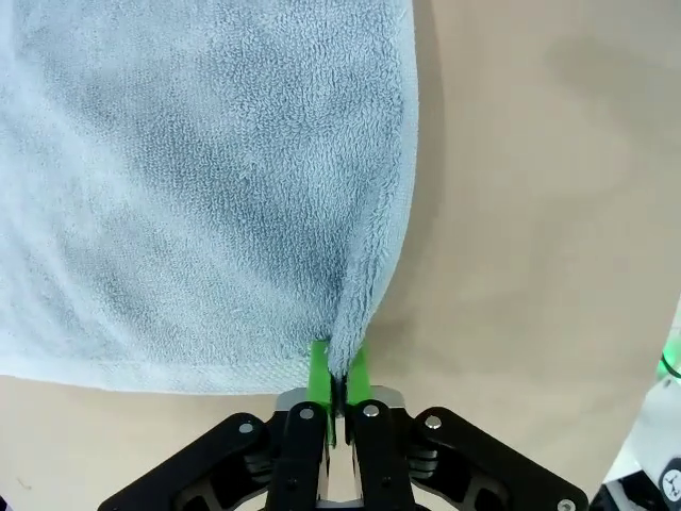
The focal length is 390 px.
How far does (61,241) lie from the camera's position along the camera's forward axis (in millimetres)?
143

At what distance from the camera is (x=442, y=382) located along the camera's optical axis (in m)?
0.164

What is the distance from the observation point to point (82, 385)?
0.169 m

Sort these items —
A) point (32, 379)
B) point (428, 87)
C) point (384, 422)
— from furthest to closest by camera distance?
1. point (32, 379)
2. point (428, 87)
3. point (384, 422)

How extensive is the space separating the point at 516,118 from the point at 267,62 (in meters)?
0.090

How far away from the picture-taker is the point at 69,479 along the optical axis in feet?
0.696

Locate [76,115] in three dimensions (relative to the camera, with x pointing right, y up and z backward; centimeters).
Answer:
(-10.6, 5.9, -12.2)

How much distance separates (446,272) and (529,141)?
6.0cm

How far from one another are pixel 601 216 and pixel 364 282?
0.105m

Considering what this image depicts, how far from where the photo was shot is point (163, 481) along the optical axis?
77mm

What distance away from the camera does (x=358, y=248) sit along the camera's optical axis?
0.132 metres

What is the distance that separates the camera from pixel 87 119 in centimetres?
12.3

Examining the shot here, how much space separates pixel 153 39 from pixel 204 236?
0.257 feet

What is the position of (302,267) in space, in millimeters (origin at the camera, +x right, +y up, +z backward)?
(-13, -2, -140)

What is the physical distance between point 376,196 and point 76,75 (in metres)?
0.130

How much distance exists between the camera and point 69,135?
126 millimetres

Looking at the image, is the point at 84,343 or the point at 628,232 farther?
the point at 84,343

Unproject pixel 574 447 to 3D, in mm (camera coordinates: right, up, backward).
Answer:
(141, -111, -182)

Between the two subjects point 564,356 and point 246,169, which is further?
point 564,356

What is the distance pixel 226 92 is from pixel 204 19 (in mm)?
29

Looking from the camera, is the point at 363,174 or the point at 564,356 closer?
the point at 363,174

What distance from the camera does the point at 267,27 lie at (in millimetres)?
112

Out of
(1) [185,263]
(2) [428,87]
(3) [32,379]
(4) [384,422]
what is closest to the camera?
(4) [384,422]
